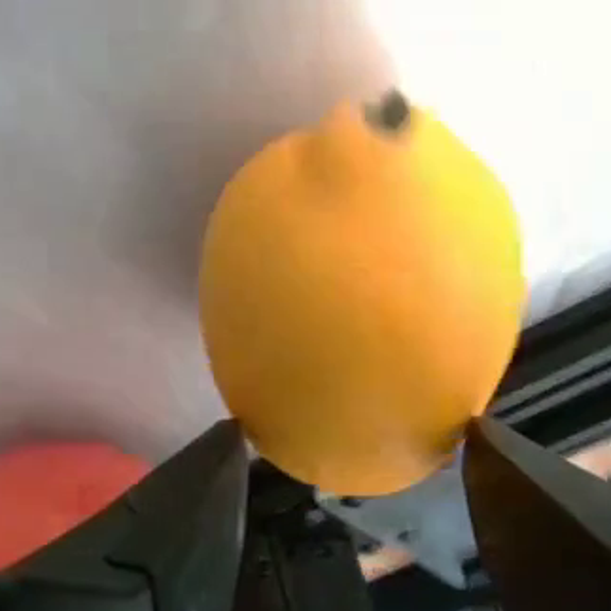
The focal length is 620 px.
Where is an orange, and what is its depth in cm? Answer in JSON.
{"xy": [362, 282], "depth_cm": 8.9}
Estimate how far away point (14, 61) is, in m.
0.098
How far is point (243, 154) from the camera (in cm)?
12.2
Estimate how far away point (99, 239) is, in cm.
12.9
